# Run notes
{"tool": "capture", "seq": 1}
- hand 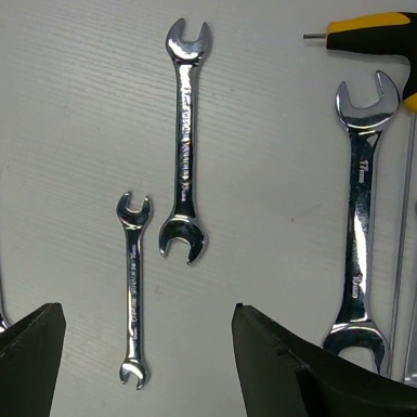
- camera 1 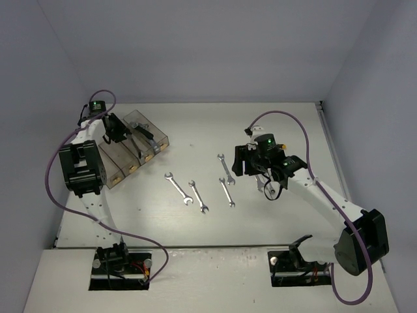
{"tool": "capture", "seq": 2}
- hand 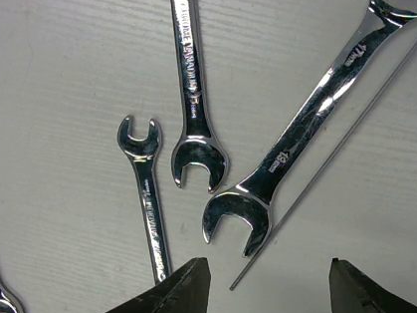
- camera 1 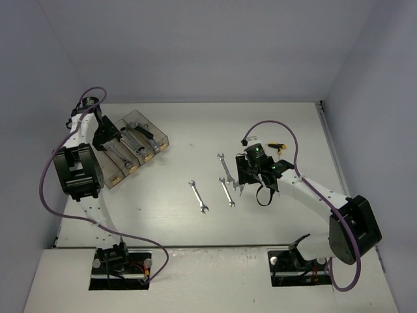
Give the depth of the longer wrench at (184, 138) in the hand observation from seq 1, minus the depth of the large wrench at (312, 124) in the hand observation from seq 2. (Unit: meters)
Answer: 0.066 m
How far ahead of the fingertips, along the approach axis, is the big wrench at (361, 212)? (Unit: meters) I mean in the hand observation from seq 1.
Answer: Approximately 0.102 m
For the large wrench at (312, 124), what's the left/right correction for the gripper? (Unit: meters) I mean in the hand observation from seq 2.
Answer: Right by 0.023 m
